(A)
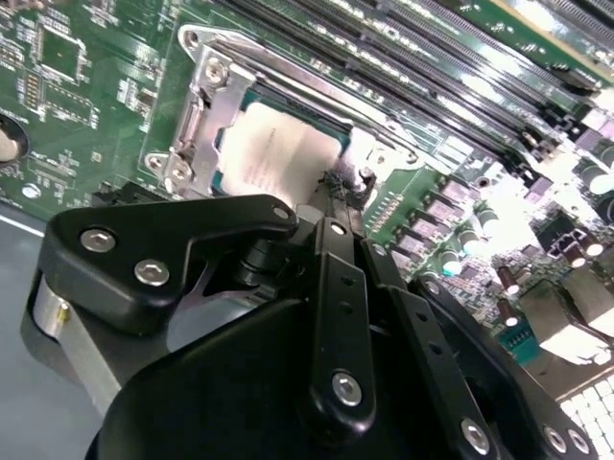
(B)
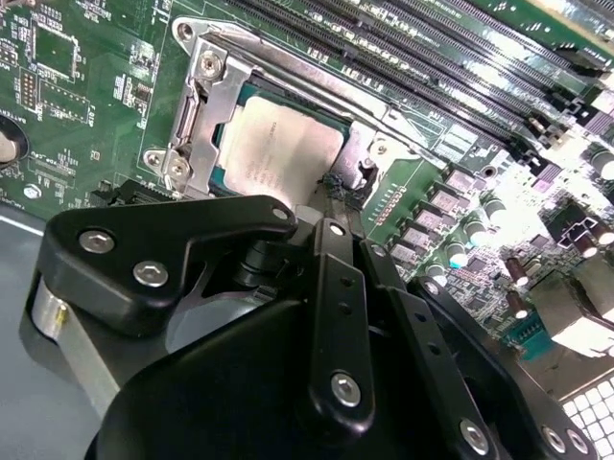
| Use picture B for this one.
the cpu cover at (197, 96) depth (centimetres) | 14.0 |
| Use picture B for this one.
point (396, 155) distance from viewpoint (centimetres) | 14.8 |
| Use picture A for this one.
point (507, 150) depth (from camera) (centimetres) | 14.3 |
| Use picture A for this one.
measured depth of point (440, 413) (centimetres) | 6.6 |
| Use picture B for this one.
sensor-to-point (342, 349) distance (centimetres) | 7.1 |
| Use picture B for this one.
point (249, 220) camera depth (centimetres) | 10.0 |
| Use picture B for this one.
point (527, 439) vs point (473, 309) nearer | point (527, 439) |
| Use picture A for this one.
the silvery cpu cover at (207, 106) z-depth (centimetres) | 14.5 |
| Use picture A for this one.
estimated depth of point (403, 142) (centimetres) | 14.8 |
